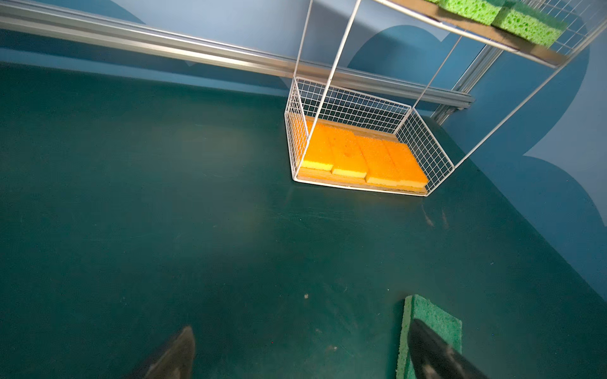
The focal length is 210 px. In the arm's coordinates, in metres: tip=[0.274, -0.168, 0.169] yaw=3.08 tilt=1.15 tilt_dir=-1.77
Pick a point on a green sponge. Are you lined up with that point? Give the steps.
Green sponge: pixel (521, 20)
Spot straight below the gripper: (253, 351)
Offset right in the picture ≈ 0.208 m
Offset up in the picture ≈ 0.253 m
Picture right, in the arm's axes = (cos(yaw), sin(yaw)) = (cos(3.08), sin(3.08)) = (-0.998, 0.062)
Picture up, in the arm's axes = (-sin(yaw), cos(yaw)) = (-0.062, -0.998)
Move = offset right × picture right + offset up × picture up = 0.208 × (-0.998, 0.062) + 0.253 × (-0.062, -0.998) = (-0.223, -0.240) m
Target = tip + move = (0.274, -0.168) + (-0.223, -0.240) = (0.051, -0.408) m
Length of the move = √((-0.223)² + (-0.240)²) = 0.328 m
Lined up (within 0.02 m)? 0.328 ≥ 0.02, so no
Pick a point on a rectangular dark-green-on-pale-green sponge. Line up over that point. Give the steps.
Rectangular dark-green-on-pale-green sponge: pixel (420, 309)
Spot straight below the gripper: (253, 351)
Offset right in the picture ≈ 0.206 m
Offset up in the picture ≈ 0.045 m
Picture right, in the arm's axes = (cos(yaw), sin(yaw)) = (cos(3.08), sin(3.08)) = (-0.998, 0.062)
Picture up, in the arm's axes = (-sin(yaw), cos(yaw)) = (-0.062, -0.998)
Move = offset right × picture right + offset up × picture up = 0.206 × (-0.998, 0.062) + 0.045 × (-0.062, -0.998) = (-0.208, -0.032) m
Target = tip + move = (0.274, -0.168) + (-0.208, -0.032) = (0.066, -0.200) m
Length of the move = √((-0.208)² + (-0.032)²) = 0.210 m
Already lined up (within 0.02 m)? 0.210 ≥ 0.02, so no
